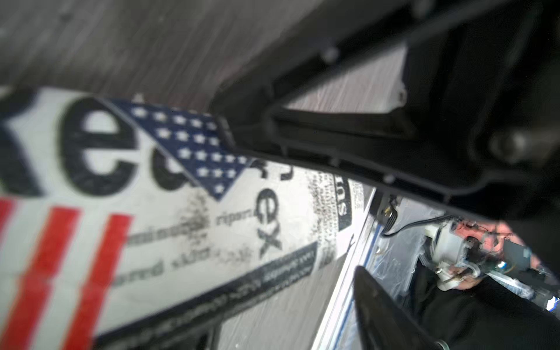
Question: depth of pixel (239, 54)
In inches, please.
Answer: 3.3 in

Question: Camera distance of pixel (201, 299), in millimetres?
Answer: 54 mm

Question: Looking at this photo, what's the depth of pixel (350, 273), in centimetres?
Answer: 23.1 cm

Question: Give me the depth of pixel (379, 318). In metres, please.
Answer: 0.076 m

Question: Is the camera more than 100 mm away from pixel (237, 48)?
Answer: no

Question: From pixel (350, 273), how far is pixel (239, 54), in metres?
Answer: 0.239 m

